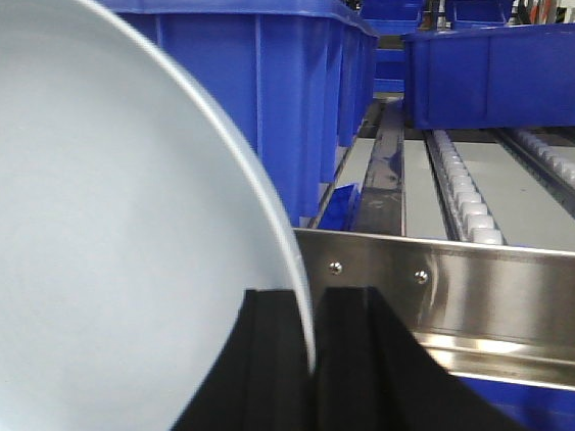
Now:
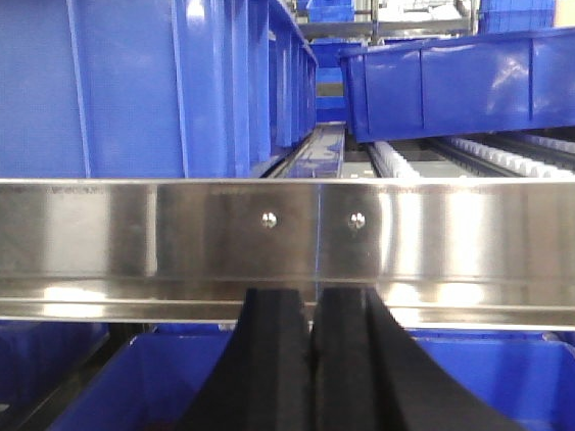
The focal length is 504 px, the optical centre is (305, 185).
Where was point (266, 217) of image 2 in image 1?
[332, 265]
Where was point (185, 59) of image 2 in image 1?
[265, 113]
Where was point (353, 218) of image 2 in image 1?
[417, 274]
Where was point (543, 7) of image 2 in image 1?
out of view
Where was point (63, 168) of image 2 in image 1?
hidden
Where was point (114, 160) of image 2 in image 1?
hidden
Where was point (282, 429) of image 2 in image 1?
on the gripper
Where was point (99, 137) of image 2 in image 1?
hidden
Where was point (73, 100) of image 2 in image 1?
hidden
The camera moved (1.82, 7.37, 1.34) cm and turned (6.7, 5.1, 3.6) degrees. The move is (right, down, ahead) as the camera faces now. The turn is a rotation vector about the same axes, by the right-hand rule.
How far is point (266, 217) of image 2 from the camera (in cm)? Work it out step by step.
Match in image 1: (332, 265)
Lens distortion: small
With the camera's turn undone = (332, 265) rotated by (-6.7, -5.1, -3.6) degrees = (294, 326)
Disparity in y = 326 - 217 = 109 px
Pixels from centre = 326 - 185 = 141 px
Depth = (focal length * move down - pixels from centre * move ahead) / disparity = (504 * 7.37 - 141 * 1.34) / 109 = (3714.48 - 188.94) / 109 = 3525.54 / 109 = 32.3 cm
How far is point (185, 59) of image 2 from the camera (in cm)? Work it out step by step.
Match in image 1: (265, 113)
Lens distortion: small
With the camera's turn undone = (265, 113) rotated by (-6.7, -5.1, -3.6) degrees = (217, 176)
Disparity in y = 176 - 59 = 117 px
Pixels from centre = 176 - 185 = -9 px
Depth = (focal length * move down - pixels from centre * move ahead) / disparity = (504 * 7.37 - (-9) * 1.34) / 117 = (3714.48 - (-12.06)) / 117 = 3726.54 / 117 = 31.9 cm
